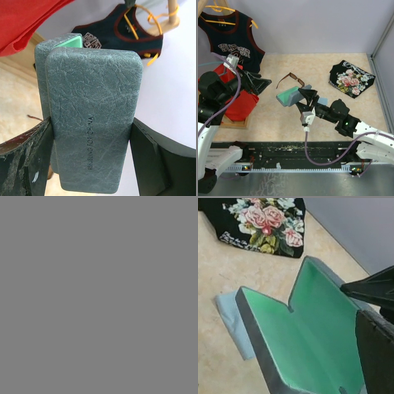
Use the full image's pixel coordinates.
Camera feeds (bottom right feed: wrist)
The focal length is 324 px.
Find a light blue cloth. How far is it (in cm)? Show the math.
Pixel: (229, 314)
Edge pixels: (225, 293), (243, 358)
Apparent span = √((243 - 225)² + (358 - 293)²) = 67 px
Physical span ≈ 13.3 cm
Depth = focal length × physical span / apparent span = 324 × 13.3 / 67 = 64.3 cm
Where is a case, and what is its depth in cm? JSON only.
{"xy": [301, 326], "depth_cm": 33.9}
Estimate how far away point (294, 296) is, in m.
0.372
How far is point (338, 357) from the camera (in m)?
0.278
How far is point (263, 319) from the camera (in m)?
0.305
